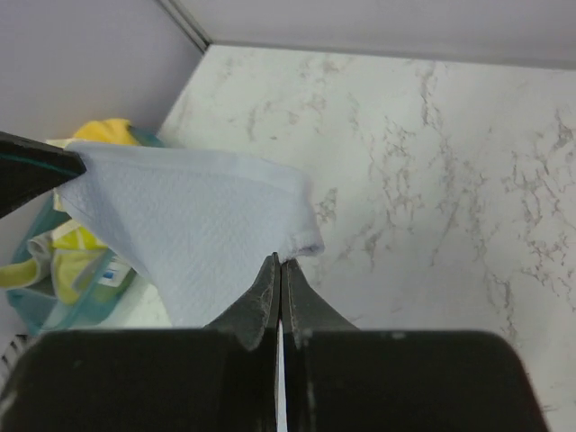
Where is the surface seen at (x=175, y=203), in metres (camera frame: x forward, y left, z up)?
(0.204, 0.065, 0.008)

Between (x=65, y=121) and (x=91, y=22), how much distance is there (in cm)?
18.2

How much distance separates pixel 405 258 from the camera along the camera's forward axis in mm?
402

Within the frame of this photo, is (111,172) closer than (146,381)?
No

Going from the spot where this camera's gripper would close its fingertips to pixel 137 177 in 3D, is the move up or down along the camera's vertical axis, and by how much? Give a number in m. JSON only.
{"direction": "up", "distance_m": 0.044}

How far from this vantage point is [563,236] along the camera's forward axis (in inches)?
13.43

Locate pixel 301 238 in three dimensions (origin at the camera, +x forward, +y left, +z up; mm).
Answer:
(149, -7, -9)

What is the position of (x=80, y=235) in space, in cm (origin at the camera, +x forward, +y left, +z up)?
(56.3, 33.2, -3.0)

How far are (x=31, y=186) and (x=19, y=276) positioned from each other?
1.723 ft

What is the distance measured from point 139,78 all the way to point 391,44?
19.64 inches

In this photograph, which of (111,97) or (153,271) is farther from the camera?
(111,97)

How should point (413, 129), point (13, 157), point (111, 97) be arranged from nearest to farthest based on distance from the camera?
point (13, 157)
point (413, 129)
point (111, 97)

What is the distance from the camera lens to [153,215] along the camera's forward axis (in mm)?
208

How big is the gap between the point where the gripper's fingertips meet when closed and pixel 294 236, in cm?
1.4

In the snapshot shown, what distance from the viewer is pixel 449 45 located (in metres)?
0.47

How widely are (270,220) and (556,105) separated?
393mm

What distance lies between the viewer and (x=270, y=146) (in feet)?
1.84

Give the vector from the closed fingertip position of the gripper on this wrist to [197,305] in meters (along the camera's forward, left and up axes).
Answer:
(0.056, 0.050, -0.031)

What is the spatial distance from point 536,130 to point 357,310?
28.4 centimetres

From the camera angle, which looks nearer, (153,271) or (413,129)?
(153,271)

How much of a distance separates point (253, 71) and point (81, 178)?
505mm

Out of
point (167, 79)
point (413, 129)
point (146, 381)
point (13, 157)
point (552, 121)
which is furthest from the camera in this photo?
point (167, 79)

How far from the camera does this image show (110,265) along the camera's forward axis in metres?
0.53

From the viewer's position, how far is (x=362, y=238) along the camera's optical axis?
43.6 cm

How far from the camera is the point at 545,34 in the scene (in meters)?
0.39

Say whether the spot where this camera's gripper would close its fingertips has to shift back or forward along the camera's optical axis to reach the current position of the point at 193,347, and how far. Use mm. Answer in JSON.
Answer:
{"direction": "back", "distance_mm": 115}

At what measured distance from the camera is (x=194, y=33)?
0.76 m
